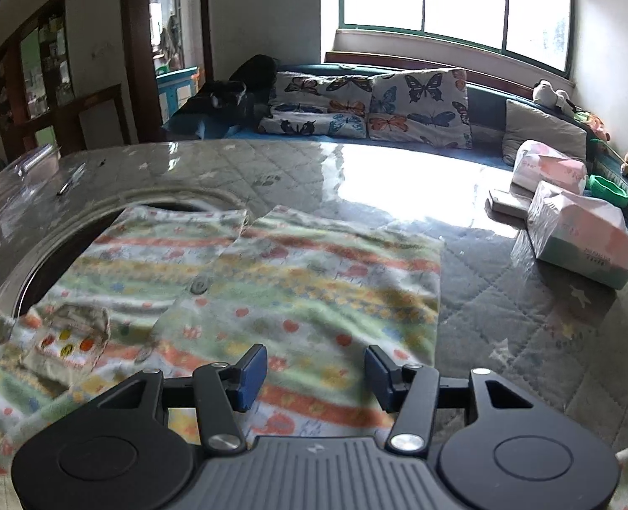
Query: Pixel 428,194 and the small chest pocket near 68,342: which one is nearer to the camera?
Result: The small chest pocket near 68,342
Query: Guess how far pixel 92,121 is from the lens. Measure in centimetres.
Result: 215.9 cm
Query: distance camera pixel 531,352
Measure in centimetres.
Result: 16.6 cm
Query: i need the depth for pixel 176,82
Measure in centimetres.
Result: 272.1 cm
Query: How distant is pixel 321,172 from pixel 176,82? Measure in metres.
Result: 3.280 m
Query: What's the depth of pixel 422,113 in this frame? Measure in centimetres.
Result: 151.1 cm
